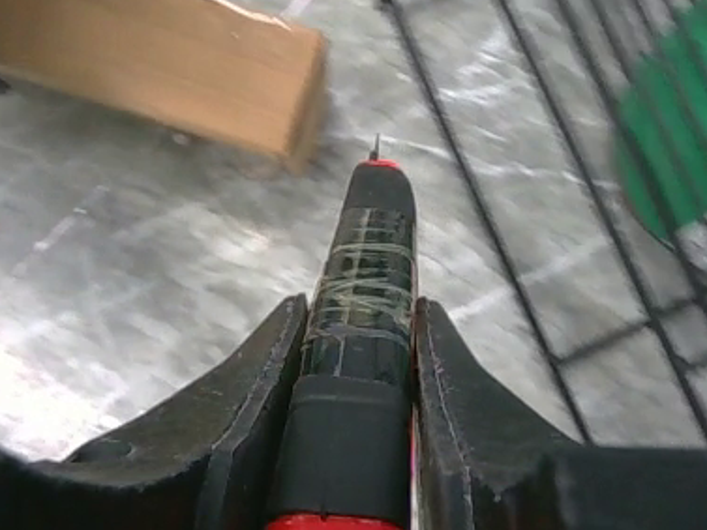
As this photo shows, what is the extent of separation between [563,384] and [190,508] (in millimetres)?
327

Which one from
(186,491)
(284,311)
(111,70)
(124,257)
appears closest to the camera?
(186,491)

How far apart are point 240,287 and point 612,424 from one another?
0.660 ft

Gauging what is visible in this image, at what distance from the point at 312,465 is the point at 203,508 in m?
0.036

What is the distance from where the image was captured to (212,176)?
1.233 ft

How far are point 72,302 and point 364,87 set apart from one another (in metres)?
0.182

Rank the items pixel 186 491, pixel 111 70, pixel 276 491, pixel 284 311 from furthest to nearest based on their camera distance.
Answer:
pixel 111 70 > pixel 284 311 > pixel 276 491 > pixel 186 491

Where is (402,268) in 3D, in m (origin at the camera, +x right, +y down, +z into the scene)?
(0.009, 0.001, 0.142)

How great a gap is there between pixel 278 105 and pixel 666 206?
0.604 feet

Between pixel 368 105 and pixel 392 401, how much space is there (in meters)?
0.294

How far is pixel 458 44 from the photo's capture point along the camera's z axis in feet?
1.294

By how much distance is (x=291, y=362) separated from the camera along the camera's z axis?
0.381 feet

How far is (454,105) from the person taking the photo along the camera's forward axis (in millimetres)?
390

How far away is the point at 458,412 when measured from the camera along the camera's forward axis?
0.088 m

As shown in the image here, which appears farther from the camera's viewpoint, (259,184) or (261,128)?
(259,184)

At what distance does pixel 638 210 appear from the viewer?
370 millimetres

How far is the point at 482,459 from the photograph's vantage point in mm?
73

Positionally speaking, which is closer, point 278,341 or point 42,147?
point 278,341

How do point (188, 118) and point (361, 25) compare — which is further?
point (361, 25)

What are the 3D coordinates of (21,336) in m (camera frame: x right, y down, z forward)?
(-0.158, 0.034, 0.360)

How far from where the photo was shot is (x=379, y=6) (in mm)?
393

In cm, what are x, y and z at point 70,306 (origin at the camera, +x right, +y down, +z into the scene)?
(-13.6, 2.0, 36.3)

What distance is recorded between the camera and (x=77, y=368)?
1.182ft
